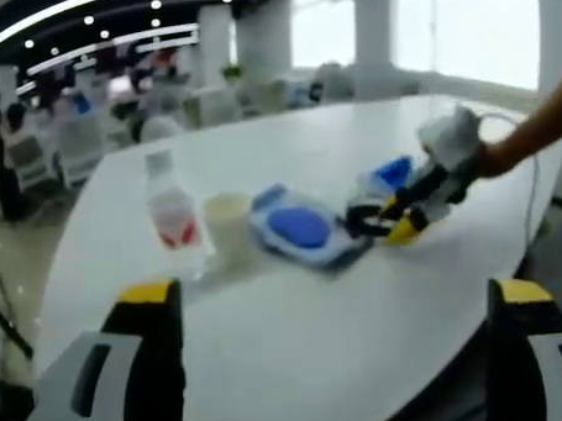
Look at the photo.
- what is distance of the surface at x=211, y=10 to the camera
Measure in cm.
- Roughly 417.7 centimetres.
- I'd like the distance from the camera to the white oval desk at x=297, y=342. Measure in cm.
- The white oval desk at x=297, y=342 sits about 24.7 centimetres away.
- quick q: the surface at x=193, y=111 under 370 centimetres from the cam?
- Yes
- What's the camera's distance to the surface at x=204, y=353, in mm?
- Its depth is about 240 millimetres.
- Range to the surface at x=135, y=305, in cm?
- Around 8.5 centimetres.
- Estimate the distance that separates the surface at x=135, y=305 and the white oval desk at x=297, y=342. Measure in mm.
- About 201 millimetres, straight-line.
